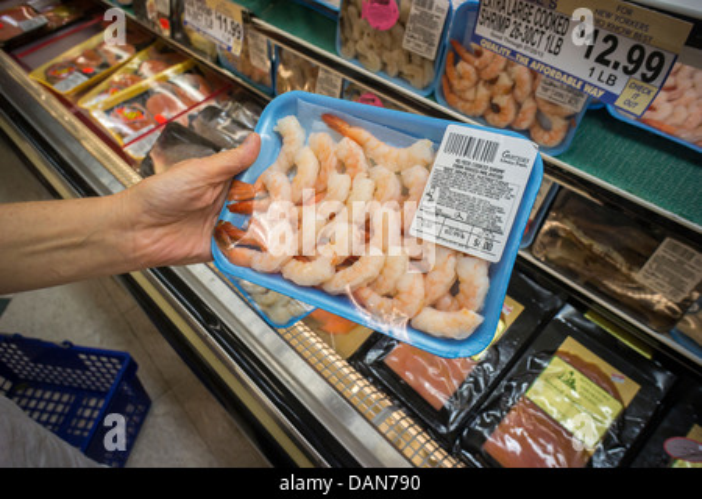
how far away is the yellow package located at (x=133, y=74) from the camera in this shot
=> ~75 centimetres
Checking: how far is the blue plastic tray located at (x=393, y=136) from my camera right now?
=> ~39 centimetres
Please work out how wide the plastic tray of shrimp located at (x=347, y=225) is.
=> ~16 centimetres
